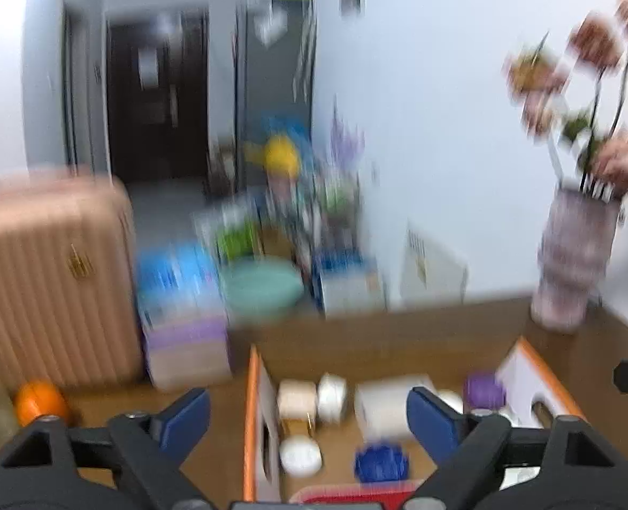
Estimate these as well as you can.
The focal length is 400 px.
What's the spatial distance between the purple jar at (x=485, y=389) and the orange ball at (x=41, y=402)? Report lengths in cm. Tell me briefly. -> Around 51.3 centimeters, point to point.
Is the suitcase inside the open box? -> No, it's outside it.
Which lies at a shorter distance from the camera: the white round jar at (x=332, y=396) or the open tray at (x=251, y=420)? Tell me briefly. -> The open tray, I think.
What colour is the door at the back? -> Dark brown.
distance camera the pink suitcase at (x=24, y=281)
Report lengths in cm. Tell me briefly. -> That's 34.2 centimeters.
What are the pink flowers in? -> A vase.
Give the depth of the point at (x=285, y=134) relative to the camera. Report lengths in cm. Tell me briefly. -> It's roughly 256.3 centimeters from the lens.
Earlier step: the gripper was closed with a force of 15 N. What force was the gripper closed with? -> The gripper was closed with a force of 15 N.
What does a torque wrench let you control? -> It lets you control how tightly a bolt or nut is turned.
